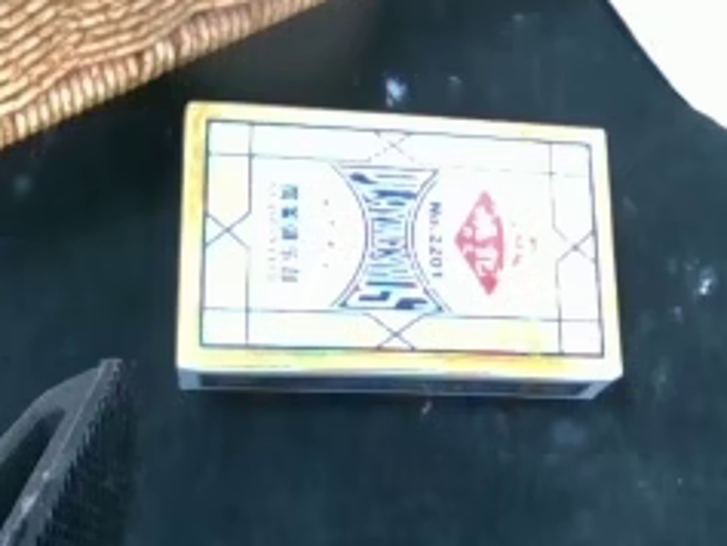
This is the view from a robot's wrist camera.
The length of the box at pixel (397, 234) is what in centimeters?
roughly 9.4 centimeters
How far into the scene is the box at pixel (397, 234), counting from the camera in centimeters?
roughly 21.7 centimeters
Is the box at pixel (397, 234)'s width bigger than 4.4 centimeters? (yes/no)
yes
